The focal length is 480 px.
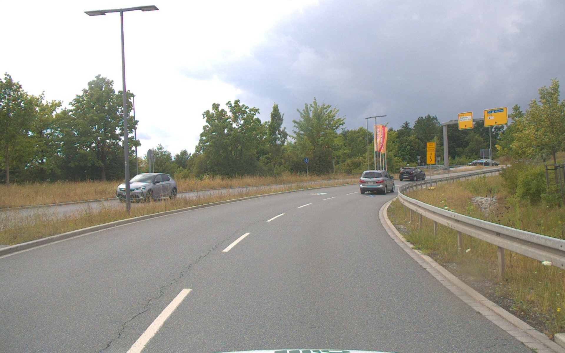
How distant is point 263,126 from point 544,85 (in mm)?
42300

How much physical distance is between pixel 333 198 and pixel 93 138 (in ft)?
80.0

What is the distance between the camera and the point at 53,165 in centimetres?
4355

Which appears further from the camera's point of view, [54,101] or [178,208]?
[54,101]

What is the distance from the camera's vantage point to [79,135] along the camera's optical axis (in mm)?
42344

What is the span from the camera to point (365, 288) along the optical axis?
6.51 m

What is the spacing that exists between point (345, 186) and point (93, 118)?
74.0ft

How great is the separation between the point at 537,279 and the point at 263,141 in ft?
176

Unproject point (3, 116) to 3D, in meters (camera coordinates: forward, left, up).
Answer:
(32.02, 19.12, 3.65)

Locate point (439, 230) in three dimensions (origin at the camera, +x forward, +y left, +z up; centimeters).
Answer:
(1192, -381, -136)

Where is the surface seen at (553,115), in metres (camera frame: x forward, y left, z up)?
(20.73, -11.62, 2.41)

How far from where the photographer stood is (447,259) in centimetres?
852

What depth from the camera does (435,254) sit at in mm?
9388

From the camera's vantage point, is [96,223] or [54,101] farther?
[54,101]

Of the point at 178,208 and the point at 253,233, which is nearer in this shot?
the point at 253,233

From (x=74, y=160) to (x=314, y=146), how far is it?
1254 inches

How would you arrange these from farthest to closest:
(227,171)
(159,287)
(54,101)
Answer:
(227,171) → (54,101) → (159,287)

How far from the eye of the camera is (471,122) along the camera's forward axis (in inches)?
2493

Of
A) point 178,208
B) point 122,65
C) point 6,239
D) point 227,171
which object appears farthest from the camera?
point 227,171

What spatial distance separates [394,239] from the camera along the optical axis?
11.4 meters

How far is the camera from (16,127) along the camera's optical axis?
1358 inches

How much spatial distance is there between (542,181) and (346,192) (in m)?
13.6

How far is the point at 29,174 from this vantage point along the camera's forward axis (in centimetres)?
4218
